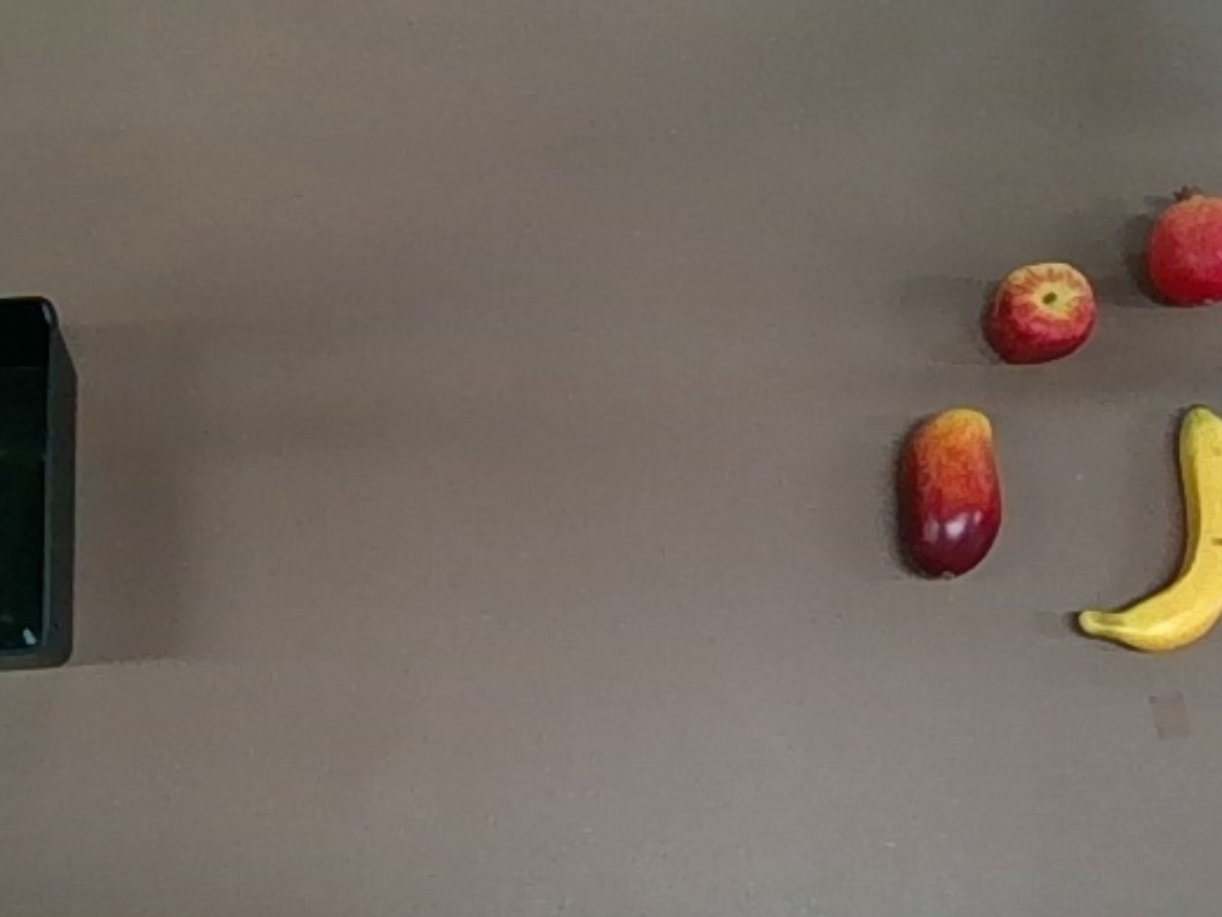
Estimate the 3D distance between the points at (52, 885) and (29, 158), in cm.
54.2
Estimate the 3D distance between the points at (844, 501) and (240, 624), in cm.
43.6
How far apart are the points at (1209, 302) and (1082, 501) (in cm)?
19.0
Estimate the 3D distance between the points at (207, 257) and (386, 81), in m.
0.201
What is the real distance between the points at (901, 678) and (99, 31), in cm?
77.9
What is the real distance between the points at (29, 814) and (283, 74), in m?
0.587
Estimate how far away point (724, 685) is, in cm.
105.0
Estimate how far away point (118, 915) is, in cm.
100.5
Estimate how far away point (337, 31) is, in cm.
121.7
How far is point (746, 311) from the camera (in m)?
1.140
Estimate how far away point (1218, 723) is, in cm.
104.1
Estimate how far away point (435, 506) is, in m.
1.092
